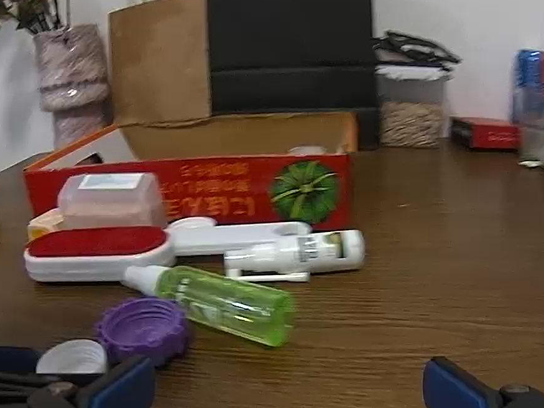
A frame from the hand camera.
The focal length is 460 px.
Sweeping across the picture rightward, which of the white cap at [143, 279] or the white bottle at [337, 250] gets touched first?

the white cap

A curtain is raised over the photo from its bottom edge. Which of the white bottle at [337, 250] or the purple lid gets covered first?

the purple lid

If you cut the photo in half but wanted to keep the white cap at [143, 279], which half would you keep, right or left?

left

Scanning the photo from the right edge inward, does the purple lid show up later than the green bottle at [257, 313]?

yes

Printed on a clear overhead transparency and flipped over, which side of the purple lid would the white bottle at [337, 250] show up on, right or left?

left

